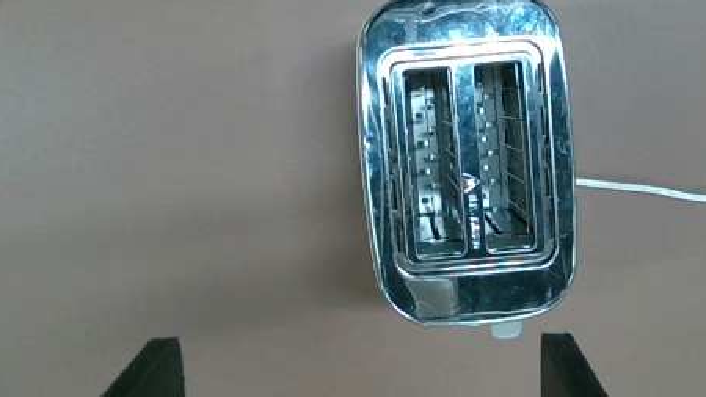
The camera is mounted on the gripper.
How should I move, left or right, to get my gripper in line with the toaster located at <469, 154>?
right

how far do the fingers have to go forward to get to the toaster located at <469, 154>
27.9 cm

